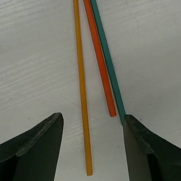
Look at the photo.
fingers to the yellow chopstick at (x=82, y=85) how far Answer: 0.066 m
